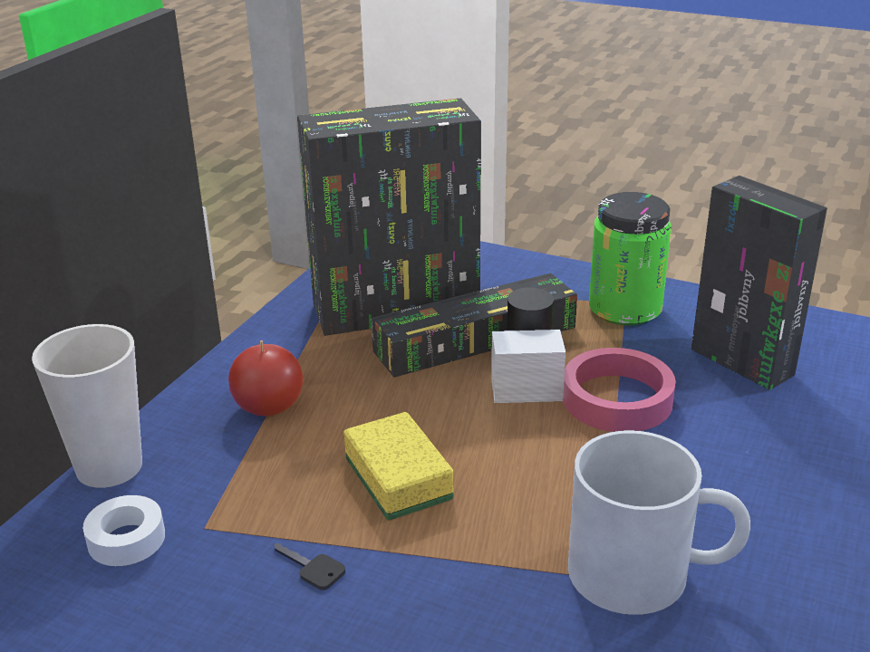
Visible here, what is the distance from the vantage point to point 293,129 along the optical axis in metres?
2.77

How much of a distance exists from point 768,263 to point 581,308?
8.85 inches

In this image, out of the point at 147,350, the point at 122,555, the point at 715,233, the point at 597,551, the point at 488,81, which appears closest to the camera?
the point at 597,551

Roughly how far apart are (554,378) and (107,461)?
0.38 metres

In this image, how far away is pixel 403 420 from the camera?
0.87 m

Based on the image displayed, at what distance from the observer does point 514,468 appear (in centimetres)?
86.5

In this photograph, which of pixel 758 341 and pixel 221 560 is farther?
pixel 758 341

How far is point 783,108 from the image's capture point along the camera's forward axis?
4028 millimetres

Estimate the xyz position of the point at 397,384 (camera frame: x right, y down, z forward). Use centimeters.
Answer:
(-3.4, 5.3, 97.1)

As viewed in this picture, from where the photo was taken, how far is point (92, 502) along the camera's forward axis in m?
0.84

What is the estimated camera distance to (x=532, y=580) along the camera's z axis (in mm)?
759

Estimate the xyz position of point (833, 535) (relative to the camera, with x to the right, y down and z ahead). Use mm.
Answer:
(296, 156, 794)

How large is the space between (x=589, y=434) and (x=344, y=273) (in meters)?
0.28

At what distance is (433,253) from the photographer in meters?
1.03

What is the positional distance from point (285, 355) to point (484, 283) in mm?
290

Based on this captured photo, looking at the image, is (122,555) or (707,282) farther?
(707,282)

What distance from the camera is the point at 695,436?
0.90 metres

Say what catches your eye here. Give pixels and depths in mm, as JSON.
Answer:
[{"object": "box", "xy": [757, 279], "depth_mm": 923}]
